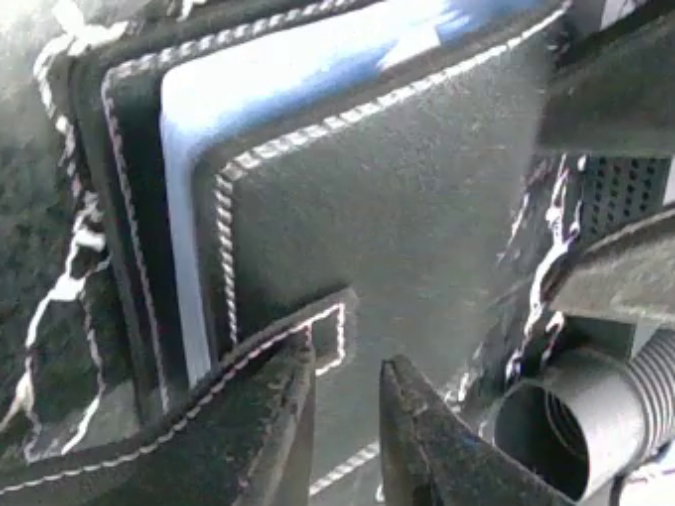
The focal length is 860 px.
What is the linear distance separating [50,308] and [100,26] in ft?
0.144

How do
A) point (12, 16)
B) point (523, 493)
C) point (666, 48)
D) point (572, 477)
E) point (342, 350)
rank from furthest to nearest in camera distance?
point (572, 477), point (666, 48), point (342, 350), point (12, 16), point (523, 493)

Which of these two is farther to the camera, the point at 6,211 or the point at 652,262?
the point at 652,262

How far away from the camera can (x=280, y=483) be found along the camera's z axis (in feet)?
0.354

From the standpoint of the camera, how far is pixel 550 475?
28.4 cm

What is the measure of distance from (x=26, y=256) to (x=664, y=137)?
0.146 metres

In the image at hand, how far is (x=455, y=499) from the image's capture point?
0.266ft

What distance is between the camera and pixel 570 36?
0.678 feet

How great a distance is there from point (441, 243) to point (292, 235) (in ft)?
0.117

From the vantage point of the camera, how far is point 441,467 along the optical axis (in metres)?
0.090

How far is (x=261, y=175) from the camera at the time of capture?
0.117 metres

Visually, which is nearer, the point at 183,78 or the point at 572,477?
the point at 183,78

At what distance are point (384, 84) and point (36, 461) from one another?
0.080m

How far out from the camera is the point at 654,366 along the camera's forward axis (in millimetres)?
300

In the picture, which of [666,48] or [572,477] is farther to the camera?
[572,477]

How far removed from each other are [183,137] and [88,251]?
0.026 metres

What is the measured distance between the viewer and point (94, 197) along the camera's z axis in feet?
0.416

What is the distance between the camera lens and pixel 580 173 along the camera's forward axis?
250 millimetres

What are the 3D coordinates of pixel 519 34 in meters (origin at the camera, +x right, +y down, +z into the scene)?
(0.028, -0.033, 0.130)

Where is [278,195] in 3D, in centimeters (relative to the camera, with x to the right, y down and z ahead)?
(-0.8, -0.8, 12.1)

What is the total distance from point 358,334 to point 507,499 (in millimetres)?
75

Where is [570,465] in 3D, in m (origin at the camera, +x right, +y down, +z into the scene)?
(0.077, 0.070, 0.279)

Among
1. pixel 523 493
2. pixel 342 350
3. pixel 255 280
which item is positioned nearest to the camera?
pixel 523 493
